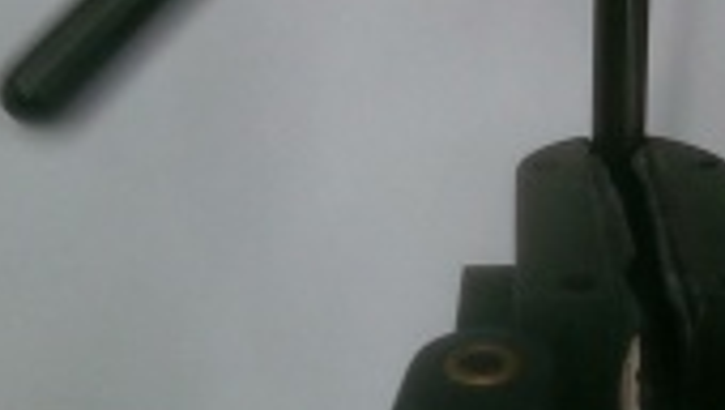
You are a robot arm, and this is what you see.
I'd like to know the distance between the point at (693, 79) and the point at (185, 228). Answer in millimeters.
approx. 135 mm

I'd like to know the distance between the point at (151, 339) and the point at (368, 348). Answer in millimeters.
approx. 48 mm

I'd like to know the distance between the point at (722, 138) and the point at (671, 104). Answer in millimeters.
approx. 16 mm

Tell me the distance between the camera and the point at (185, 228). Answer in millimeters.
approx. 227 mm

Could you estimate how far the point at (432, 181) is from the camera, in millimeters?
approx. 230 mm

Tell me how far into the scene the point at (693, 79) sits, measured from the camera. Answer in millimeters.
approx. 239 mm

